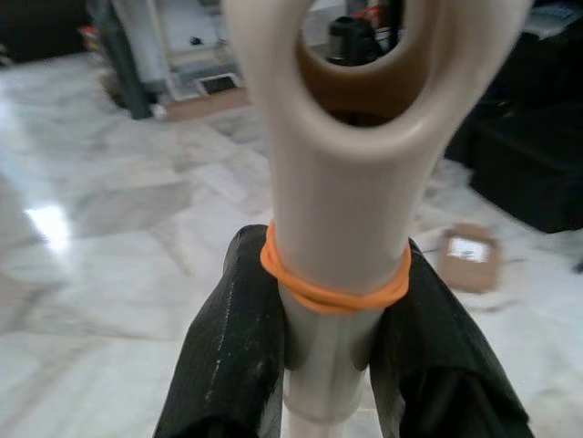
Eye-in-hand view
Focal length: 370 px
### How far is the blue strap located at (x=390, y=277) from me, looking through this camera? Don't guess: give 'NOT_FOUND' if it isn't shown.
NOT_FOUND

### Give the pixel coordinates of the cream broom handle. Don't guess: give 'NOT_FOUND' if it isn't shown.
(x=337, y=182)

